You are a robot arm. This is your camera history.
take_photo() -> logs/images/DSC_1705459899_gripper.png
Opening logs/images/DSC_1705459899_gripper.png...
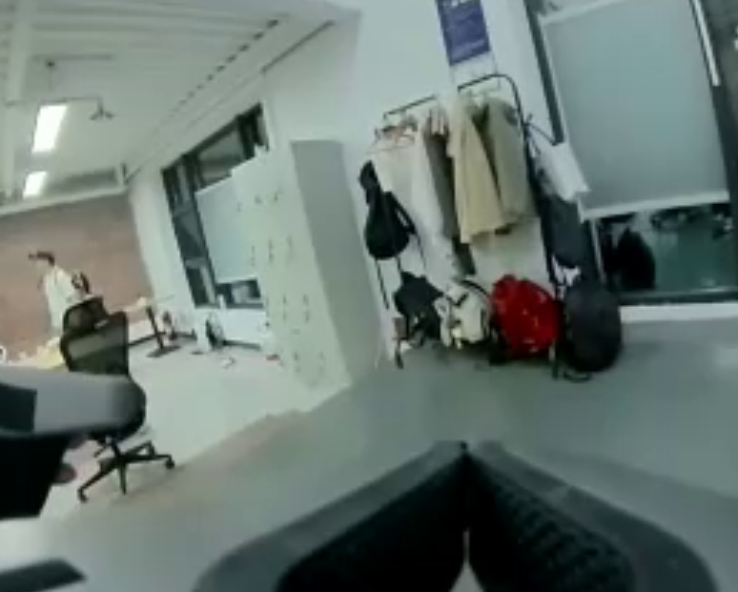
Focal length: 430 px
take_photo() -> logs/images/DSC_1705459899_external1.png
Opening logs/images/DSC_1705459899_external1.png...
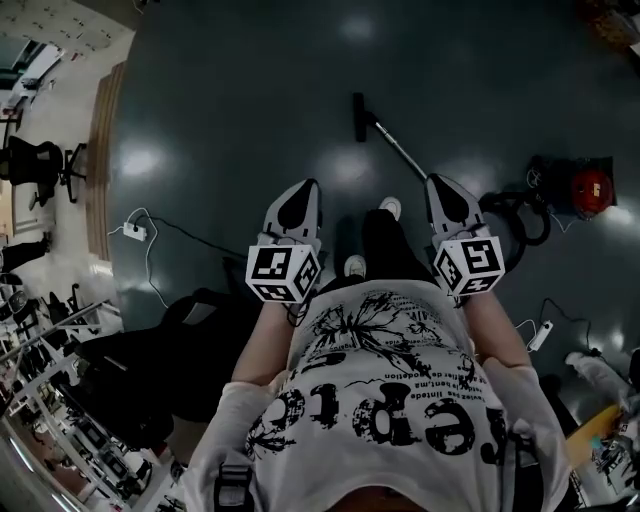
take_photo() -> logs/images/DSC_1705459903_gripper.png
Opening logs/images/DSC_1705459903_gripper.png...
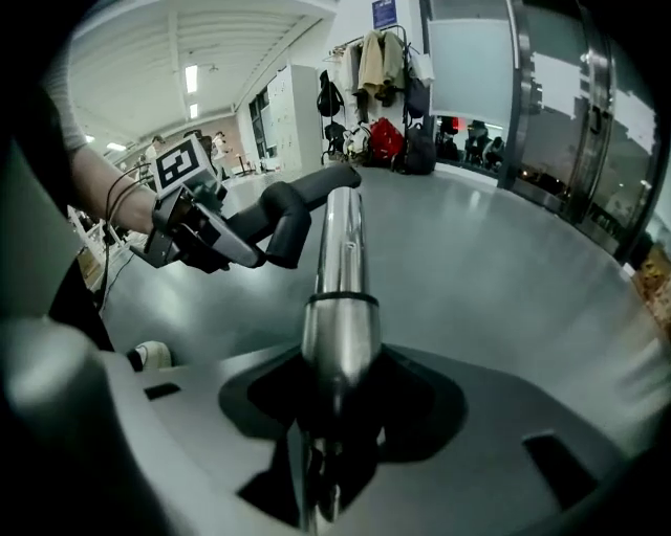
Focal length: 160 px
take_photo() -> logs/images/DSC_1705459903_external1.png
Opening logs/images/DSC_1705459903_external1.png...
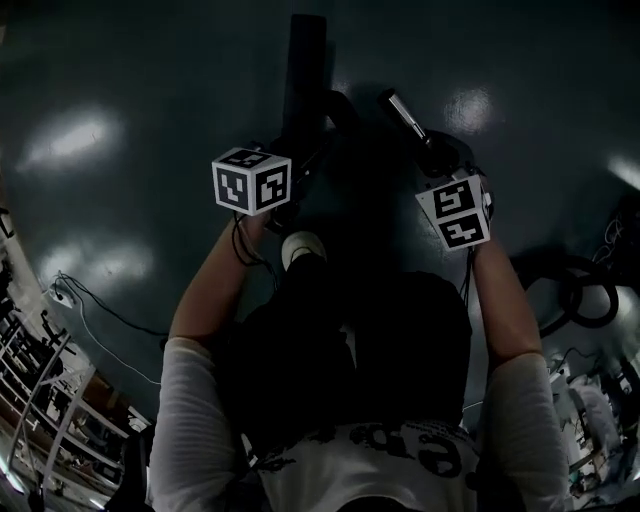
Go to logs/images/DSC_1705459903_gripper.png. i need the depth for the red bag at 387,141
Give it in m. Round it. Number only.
1.2
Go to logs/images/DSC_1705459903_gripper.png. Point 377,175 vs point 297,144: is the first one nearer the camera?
yes
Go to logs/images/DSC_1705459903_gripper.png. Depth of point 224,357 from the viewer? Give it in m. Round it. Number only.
0.2
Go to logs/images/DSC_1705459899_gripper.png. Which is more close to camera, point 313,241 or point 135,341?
point 313,241
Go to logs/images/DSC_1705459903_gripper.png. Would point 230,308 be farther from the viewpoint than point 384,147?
no
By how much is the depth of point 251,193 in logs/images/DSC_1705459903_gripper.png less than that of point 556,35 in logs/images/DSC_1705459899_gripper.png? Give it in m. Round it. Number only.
1.0
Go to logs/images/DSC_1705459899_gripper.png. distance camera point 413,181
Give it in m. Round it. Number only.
2.2
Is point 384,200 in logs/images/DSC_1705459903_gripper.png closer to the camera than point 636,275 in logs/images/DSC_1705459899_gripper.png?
yes
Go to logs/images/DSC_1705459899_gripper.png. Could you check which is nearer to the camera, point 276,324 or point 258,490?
point 258,490
